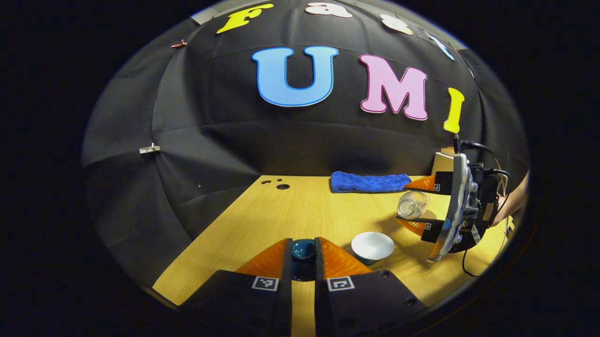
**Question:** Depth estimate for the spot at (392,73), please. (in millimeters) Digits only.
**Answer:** 390

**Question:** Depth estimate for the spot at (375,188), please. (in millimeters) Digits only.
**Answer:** 507

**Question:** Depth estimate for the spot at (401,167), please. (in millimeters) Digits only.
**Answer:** 600

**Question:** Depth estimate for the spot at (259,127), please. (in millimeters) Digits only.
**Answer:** 565

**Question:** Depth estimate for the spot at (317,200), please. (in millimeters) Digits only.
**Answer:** 477

